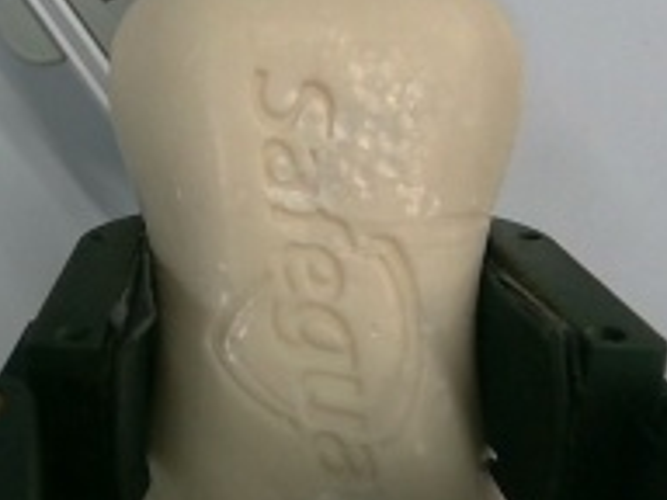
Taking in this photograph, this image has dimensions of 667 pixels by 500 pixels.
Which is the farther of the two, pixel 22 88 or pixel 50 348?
pixel 22 88

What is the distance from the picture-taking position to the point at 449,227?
8.7 cm

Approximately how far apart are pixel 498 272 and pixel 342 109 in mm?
28

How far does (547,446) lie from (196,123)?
50 millimetres

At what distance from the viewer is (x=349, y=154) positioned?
0.083 m

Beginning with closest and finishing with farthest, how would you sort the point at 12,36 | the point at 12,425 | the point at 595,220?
1. the point at 12,425
2. the point at 12,36
3. the point at 595,220

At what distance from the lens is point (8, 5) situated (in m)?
0.155

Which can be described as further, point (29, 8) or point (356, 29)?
point (29, 8)

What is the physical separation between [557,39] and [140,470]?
201 millimetres

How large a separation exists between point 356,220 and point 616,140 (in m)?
0.178

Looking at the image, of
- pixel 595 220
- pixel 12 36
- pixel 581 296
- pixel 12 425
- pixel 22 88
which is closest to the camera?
pixel 12 425

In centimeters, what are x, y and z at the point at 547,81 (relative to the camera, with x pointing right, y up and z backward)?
(6.4, 5.1, -23.5)

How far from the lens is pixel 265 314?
0.268ft

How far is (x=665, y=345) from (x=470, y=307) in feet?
0.071

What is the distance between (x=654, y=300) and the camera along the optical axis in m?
0.231

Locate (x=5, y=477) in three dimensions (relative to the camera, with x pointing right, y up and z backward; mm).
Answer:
(-26, -18, -58)

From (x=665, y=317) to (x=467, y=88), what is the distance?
16.9 centimetres

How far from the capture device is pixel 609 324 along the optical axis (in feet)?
0.259

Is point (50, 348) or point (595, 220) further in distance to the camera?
point (595, 220)

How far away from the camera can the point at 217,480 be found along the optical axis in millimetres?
81

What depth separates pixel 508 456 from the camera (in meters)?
0.087

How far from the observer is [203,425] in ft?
0.269

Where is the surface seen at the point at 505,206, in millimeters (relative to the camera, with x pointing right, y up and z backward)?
(49, 13, -225)
